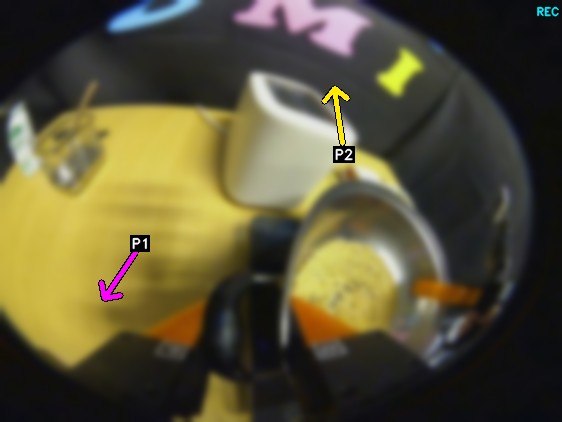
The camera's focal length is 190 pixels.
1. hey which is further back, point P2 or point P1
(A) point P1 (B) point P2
B
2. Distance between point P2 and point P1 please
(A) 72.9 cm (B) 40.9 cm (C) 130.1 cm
A
